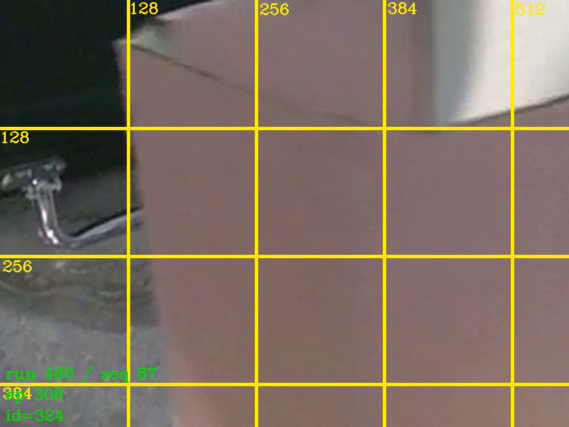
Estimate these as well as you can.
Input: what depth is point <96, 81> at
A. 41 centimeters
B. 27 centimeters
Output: A. 41 centimeters
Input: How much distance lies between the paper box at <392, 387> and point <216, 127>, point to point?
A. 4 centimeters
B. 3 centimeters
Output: B. 3 centimeters
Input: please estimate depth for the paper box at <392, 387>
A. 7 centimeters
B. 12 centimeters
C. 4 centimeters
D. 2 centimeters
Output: A. 7 centimeters
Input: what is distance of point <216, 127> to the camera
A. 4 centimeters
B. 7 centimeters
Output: B. 7 centimeters
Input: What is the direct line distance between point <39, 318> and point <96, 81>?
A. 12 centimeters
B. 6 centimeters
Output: A. 12 centimeters
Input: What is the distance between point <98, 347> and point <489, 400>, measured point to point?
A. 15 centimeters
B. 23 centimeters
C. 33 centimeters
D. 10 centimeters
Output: C. 33 centimeters
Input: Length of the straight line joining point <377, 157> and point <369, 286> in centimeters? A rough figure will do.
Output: 1 centimeter
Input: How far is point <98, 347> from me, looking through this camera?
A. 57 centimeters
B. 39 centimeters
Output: B. 39 centimeters
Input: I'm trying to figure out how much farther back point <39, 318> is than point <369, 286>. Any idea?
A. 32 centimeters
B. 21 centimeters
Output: A. 32 centimeters
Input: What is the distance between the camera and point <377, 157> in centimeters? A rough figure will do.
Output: 6 centimeters
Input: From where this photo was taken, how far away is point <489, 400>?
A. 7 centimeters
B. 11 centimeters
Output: A. 7 centimeters
